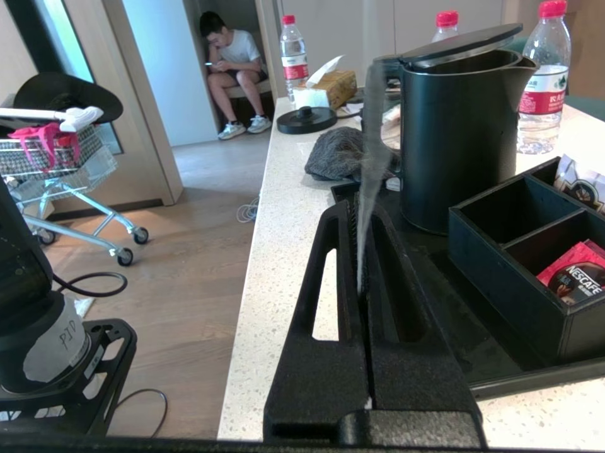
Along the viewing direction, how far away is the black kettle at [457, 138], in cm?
41.7 cm
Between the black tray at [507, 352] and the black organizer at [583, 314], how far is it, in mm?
67 mm
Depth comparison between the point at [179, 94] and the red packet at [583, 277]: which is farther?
the point at [179, 94]
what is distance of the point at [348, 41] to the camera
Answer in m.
2.081 m
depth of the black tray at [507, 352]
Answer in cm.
31.0 cm
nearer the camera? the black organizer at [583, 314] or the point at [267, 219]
the black organizer at [583, 314]
